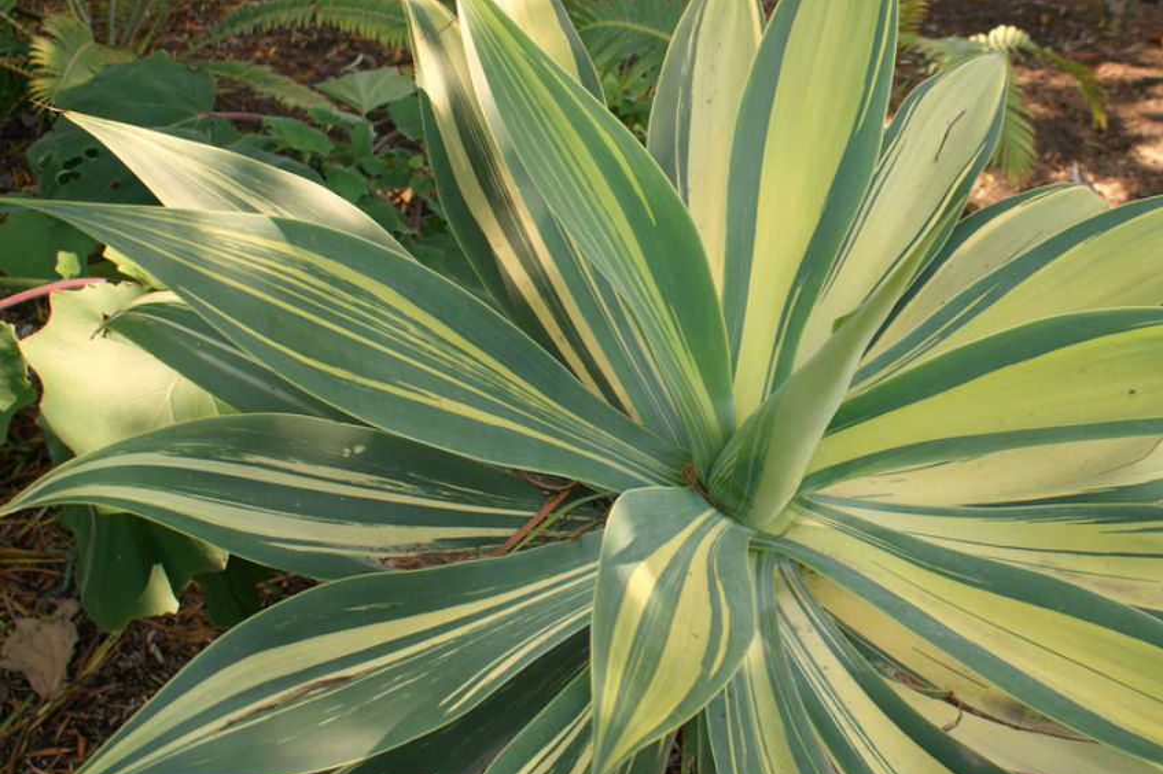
Q1. Is the broad green leaf at (298, 494) or the palm frond at (317, 13) the nearer one?
A1. the broad green leaf

Q2. Ignore everything else; how wide is the broad green leaf at (298, 494), in cm? Roughly is fine.
A2. ~11 cm

Q3. At what distance from the camera does the agave leaf at (339, 675) appear, in cm? Roughly is fine.
A3. ~104 cm

